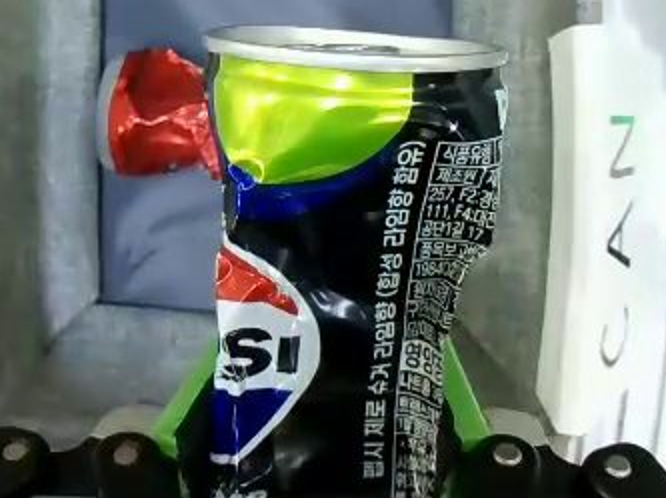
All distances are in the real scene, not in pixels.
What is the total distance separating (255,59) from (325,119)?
0.013 metres

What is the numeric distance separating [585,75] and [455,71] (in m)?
0.142

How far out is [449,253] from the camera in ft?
0.367

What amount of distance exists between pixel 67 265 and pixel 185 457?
0.231 metres

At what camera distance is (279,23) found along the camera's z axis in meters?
0.310

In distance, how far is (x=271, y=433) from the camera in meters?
0.115

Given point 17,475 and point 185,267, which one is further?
point 185,267

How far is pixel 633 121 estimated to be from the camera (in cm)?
32.3

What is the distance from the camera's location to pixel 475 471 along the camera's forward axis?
105 mm

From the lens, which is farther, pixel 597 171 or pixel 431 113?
pixel 597 171

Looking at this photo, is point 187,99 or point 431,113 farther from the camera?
point 187,99

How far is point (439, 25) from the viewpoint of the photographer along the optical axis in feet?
1.003

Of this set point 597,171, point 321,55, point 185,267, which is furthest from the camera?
point 185,267

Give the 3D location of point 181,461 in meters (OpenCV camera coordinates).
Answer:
(-0.024, 0.035, 0.112)

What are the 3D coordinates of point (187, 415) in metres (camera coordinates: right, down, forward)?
(-0.024, 0.028, 0.119)

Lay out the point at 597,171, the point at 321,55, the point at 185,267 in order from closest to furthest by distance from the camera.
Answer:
the point at 321,55
the point at 597,171
the point at 185,267

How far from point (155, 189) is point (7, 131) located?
0.072 metres

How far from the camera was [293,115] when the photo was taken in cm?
9.9

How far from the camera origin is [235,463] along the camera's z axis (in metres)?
0.116

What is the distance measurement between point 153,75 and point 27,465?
0.212 meters

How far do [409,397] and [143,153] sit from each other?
20.6 cm

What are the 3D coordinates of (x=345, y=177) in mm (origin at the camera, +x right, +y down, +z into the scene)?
(2, -10, 102)

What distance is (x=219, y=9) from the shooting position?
1.018 feet
